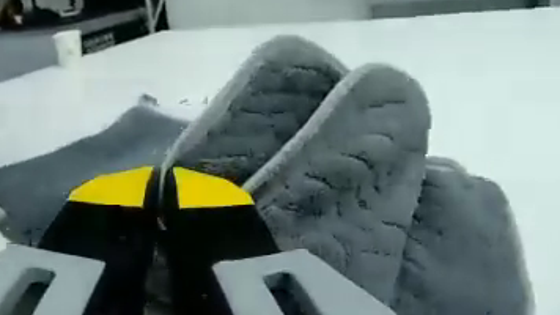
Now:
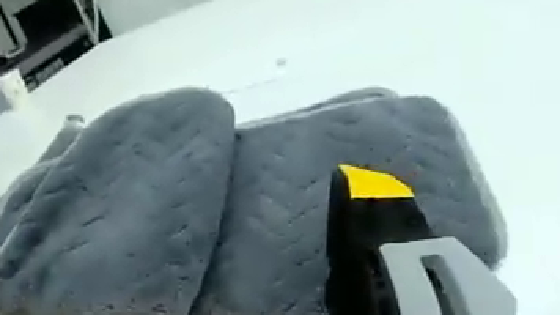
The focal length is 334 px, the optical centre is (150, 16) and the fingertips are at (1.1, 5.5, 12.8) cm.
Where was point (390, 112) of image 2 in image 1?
[464, 186]
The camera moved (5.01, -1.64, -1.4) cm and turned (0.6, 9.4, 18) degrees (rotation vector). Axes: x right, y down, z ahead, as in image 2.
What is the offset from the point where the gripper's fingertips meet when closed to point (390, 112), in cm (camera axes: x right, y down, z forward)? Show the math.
Match in image 1: (464, 186)
Lens distortion: too large to triangulate
Depth ≈ 17.3 cm
Right of the camera ≈ 16.0 cm
Down from the camera ≈ 6.4 cm
From the fingertips = (right, down, depth) - fingertips = (16.0, 6.4, 17.3) - (1.1, 5.5, 12.8) = (14.9, 0.9, 4.5) cm
Is that point where the fingertips would close? no
